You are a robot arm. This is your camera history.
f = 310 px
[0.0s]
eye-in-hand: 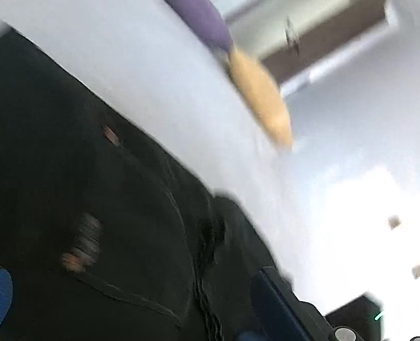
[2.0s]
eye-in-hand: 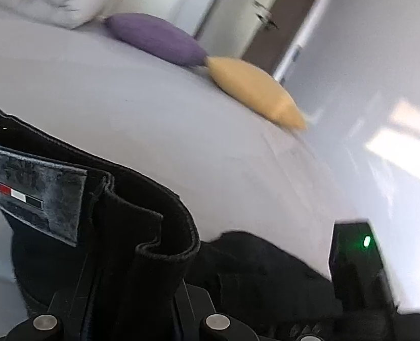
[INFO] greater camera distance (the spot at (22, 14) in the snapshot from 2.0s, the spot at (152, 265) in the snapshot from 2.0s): The spot at (22, 14) in the snapshot from 2.0s
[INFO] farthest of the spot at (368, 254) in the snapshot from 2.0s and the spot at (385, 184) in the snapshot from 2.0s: The spot at (385, 184) in the snapshot from 2.0s
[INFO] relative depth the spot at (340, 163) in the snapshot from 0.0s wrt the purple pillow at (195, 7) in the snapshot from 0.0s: 125.9cm
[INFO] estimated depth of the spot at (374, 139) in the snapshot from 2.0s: 194.8cm
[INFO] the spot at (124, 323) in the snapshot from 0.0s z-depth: 21.1cm
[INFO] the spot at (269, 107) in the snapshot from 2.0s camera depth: 112.8cm
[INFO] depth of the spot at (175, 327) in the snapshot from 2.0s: 7.6cm
